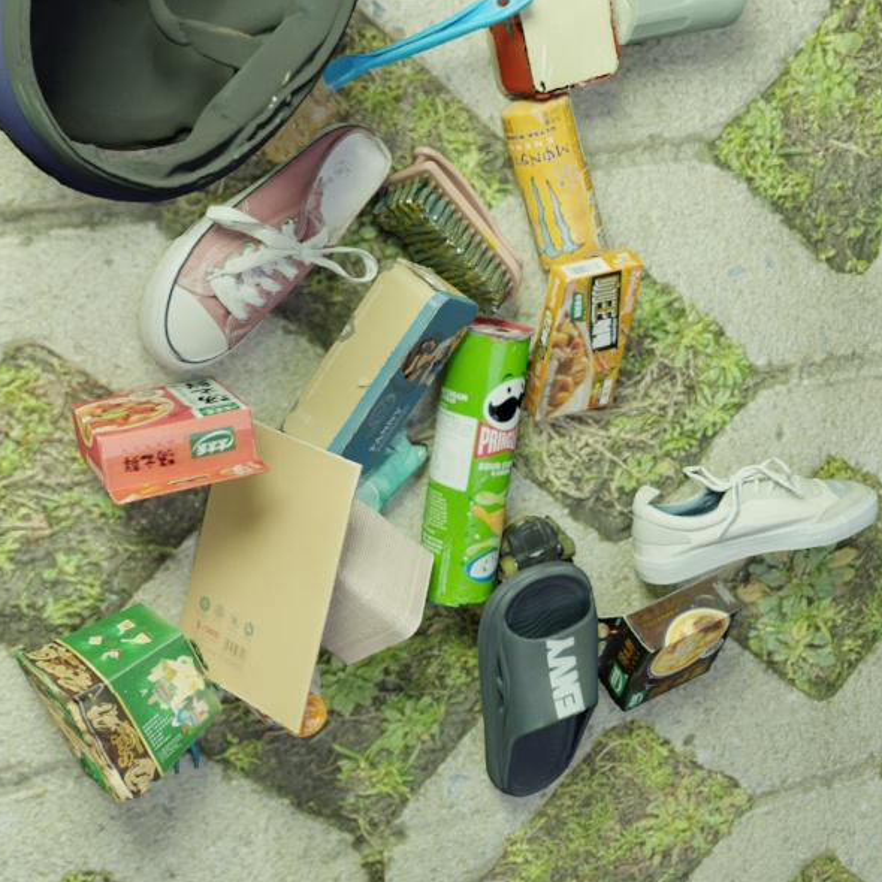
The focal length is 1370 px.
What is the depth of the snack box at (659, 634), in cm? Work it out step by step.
Opposite edges: (599, 673), (736, 606)
Actual size across the line of sight ≈ 13.8 cm
Size in the image = √((736 − 599)² + (673 − 606)²) = 153 px
Distance from the camera = focal length × actual size ÷ size in the image = 1370 × 13.8 ÷ 153 = 123.6 cm
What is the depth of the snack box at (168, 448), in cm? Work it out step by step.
Opposite edges: (81, 454), (252, 413)
Actual size across the line of sight ≈ 12.8 cm
Size in the image = √((252 − 81)² + (454 − 413)²) = 176 px
Distance from the camera = focal length × actual size ÷ size in the image = 1370 × 12.8 ÷ 176 = 99.6 cm
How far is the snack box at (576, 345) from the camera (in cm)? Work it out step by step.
Opposite edges: (605, 252), (566, 414)
Actual size across the line of sight ≈ 13.8 cm
Size in the image = √((605 − 566)² + (414 − 252)²) = 167 px
Distance from the camera = focal length × actual size ÷ size in the image = 1370 × 13.8 ÷ 167 = 113.2 cm
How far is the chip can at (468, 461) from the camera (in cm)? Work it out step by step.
Opposite edges: (492, 318), (449, 606)
Actual size across the line of sight ≈ 24.0 cm
Size in the image = √((492 − 449)² + (606 − 318)²) = 291 px
Distance from the camera = focal length × actual size ÷ size in the image = 1370 × 24.0 ÷ 291 = 113.0 cm
